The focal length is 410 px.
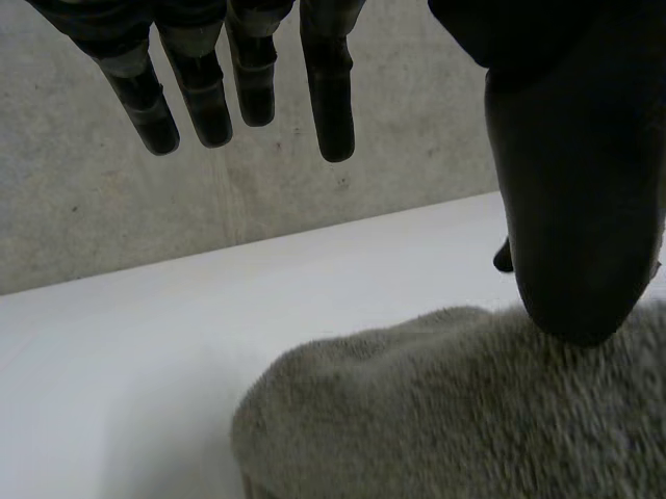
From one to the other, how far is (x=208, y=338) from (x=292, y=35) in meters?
0.488

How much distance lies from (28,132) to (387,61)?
0.556m

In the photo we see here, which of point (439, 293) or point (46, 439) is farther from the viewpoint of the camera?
point (439, 293)

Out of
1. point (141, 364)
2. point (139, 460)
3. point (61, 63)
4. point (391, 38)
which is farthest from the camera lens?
point (391, 38)

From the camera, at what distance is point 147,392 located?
1.077ft

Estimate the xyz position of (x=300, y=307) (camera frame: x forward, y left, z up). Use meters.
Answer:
(0.443, 0.037, -0.059)

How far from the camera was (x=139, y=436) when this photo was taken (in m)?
0.285

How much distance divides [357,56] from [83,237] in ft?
1.692

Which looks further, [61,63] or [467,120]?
[467,120]

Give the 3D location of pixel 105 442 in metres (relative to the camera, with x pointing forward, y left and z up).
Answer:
(0.282, 0.159, -0.132)

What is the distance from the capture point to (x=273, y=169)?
2.210ft

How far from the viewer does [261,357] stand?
36.3cm

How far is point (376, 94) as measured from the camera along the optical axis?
72.4cm

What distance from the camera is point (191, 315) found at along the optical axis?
0.446 m

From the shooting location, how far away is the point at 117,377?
35.0 centimetres

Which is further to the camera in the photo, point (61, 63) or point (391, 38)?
point (391, 38)

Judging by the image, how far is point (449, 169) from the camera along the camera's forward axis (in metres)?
0.837

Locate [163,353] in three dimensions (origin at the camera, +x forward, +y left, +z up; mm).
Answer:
(379, 159, -94)

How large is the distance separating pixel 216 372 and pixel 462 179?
2.244 feet

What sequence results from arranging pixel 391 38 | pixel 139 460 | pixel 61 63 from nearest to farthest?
pixel 139 460, pixel 61 63, pixel 391 38

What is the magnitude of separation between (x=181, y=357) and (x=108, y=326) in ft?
0.398

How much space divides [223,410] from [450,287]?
0.269 meters

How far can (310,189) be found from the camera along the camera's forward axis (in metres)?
0.712
